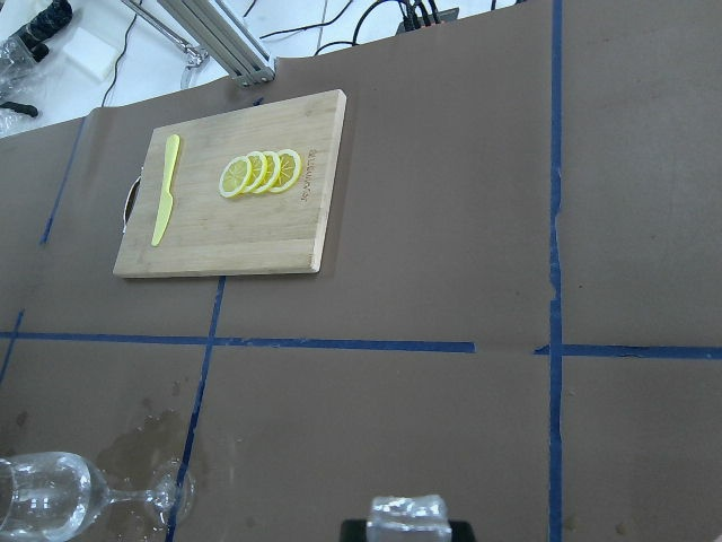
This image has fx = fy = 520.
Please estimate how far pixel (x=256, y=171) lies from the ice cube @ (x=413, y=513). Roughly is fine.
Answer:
22 in
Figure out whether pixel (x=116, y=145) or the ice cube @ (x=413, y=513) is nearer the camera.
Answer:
The ice cube @ (x=413, y=513)
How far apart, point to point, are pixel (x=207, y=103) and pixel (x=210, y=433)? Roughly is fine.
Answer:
19 in
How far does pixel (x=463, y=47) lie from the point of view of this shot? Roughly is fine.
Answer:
24 in
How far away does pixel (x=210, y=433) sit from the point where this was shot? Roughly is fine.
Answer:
23 in
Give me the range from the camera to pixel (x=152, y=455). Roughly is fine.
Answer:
24 in
